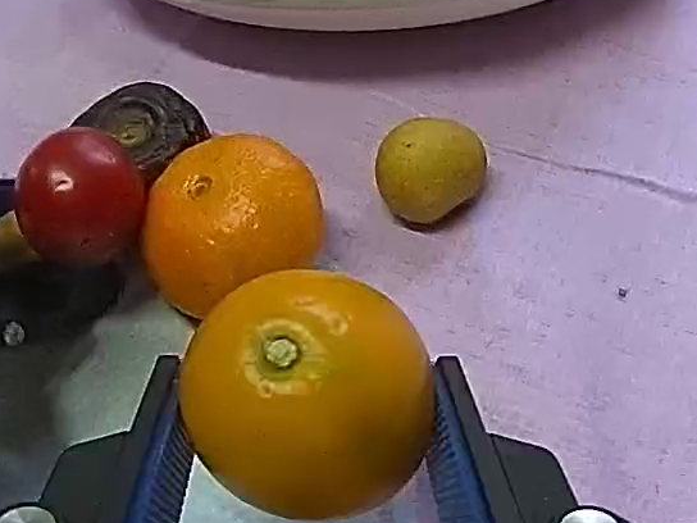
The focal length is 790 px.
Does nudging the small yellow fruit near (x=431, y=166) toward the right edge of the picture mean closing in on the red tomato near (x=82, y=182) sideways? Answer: no
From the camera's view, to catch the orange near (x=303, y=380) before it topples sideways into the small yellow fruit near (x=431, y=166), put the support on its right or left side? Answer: right
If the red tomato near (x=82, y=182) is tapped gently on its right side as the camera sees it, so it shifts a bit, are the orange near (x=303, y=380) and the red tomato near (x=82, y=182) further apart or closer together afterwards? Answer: further apart
